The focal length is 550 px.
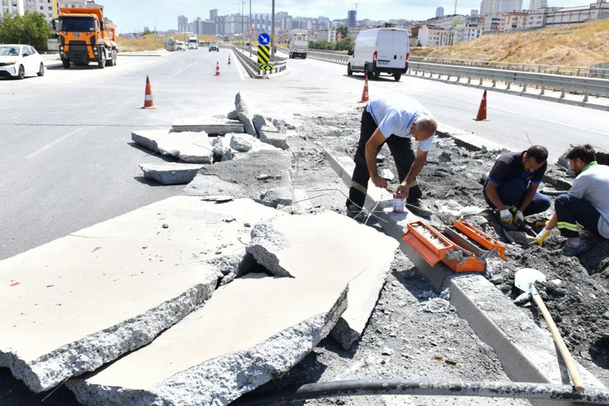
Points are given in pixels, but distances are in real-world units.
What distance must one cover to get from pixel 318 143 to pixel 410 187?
4.52 m

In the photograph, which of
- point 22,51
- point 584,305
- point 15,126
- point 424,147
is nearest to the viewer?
point 584,305

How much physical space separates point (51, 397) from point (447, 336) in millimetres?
2510

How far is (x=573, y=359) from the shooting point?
127 inches

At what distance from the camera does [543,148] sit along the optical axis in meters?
5.83

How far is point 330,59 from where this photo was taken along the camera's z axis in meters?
63.0

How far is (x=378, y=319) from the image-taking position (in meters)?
3.91

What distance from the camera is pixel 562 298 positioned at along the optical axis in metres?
4.19

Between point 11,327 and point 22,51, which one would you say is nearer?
point 11,327

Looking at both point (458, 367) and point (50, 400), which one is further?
point (458, 367)

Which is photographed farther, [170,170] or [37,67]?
[37,67]

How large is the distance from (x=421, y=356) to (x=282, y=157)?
202 inches

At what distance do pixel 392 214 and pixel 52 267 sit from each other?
3.37m

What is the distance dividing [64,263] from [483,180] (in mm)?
5595

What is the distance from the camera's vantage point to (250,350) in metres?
2.75

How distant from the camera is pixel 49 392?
295cm

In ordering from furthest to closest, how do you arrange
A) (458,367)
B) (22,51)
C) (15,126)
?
1. (22,51)
2. (15,126)
3. (458,367)

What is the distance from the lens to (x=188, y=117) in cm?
1390

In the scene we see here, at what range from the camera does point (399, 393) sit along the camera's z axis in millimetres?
2880

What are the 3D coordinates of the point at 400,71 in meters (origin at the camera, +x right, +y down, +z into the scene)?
(5.37, -7.37, 31.49)

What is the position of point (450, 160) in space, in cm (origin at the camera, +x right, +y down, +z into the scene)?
(234, -67, 895)

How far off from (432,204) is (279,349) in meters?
4.43

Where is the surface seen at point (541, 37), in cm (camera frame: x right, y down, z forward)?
(2911, -2025, 6946)
